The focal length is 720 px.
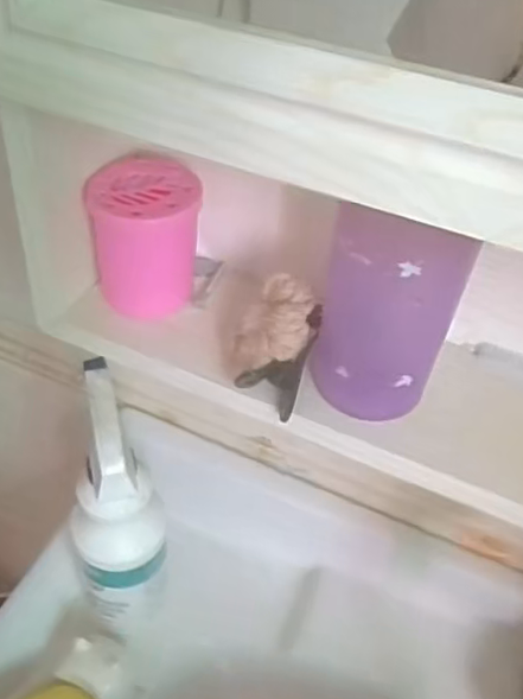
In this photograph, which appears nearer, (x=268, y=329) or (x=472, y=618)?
(x=268, y=329)

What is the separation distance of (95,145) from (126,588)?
0.308 m

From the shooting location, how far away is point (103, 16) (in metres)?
0.269

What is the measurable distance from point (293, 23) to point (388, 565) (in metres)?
1.882

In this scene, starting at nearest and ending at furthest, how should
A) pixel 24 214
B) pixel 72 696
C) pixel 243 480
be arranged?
pixel 24 214 < pixel 72 696 < pixel 243 480

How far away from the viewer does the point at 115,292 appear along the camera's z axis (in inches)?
17.12

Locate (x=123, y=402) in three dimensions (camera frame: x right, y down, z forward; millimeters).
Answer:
(-121, 47, 632)

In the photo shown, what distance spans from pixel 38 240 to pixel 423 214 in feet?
0.747

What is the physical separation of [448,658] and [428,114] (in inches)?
18.08

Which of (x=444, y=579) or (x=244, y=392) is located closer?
(x=244, y=392)

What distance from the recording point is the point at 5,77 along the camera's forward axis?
0.306 m

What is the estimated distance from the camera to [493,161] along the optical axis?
246 millimetres

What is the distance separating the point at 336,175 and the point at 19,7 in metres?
0.142

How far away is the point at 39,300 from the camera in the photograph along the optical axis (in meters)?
0.424

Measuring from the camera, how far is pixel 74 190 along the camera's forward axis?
40.3 centimetres

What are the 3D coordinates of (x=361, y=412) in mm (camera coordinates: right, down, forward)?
(54, 34, 396)

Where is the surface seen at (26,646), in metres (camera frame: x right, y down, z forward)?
(-0.180, 0.226, 0.547)

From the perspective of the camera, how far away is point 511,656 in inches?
21.70

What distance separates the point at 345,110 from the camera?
253mm

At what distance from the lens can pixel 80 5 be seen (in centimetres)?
27.0

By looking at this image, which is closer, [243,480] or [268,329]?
[268,329]

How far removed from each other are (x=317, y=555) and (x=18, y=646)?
10.04 inches

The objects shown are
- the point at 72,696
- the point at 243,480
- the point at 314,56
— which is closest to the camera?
the point at 314,56
